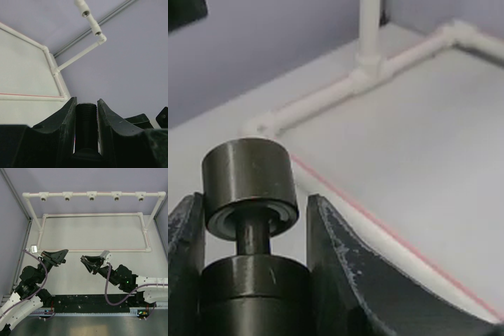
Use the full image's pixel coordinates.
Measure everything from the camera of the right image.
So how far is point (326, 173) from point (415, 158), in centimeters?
Roughly 10.5 centimeters
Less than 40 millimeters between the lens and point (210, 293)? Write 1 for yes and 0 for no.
0
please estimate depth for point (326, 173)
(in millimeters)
Roughly 639 millimeters
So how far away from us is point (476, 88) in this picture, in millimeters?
Roughly 766 millimeters
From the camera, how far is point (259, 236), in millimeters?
Roughly 111 millimeters
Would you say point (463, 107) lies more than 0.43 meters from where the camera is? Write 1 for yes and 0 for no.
1
